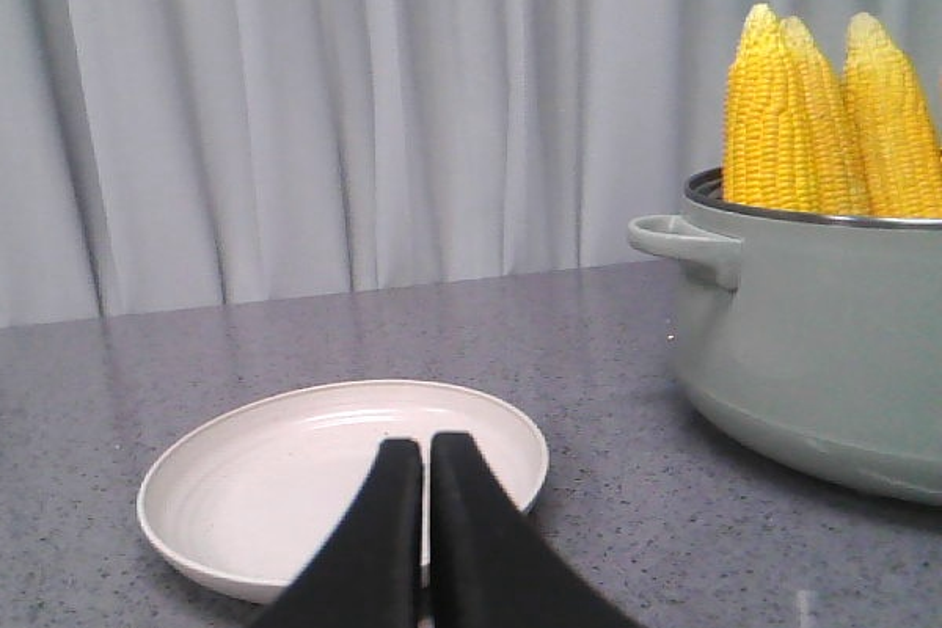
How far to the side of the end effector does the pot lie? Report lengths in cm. 17.3cm to the right.
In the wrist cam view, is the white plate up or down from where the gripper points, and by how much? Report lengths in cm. 16.8cm down.
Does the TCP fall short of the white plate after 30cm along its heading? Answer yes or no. No.
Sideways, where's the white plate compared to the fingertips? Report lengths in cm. 8.5cm to the left.
